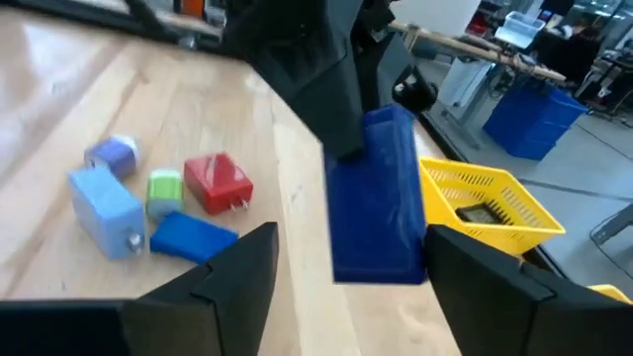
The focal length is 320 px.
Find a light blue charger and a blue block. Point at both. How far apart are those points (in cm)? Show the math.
Light blue charger: at (109, 209), depth: about 22.4 cm
Blue block: at (190, 238), depth: about 25.8 cm
Difference across the image: about 5.2 cm
Depth difference = 25.8 - 22.4 = 3.4 cm
Straight-line distance = sqrt(difference across the image^2 + depth difference^2) = sqrt(5.2^2 + 3.4^2) = 6.2 cm
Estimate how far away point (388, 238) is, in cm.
10.7
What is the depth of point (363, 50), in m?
0.177
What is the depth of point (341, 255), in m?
0.115
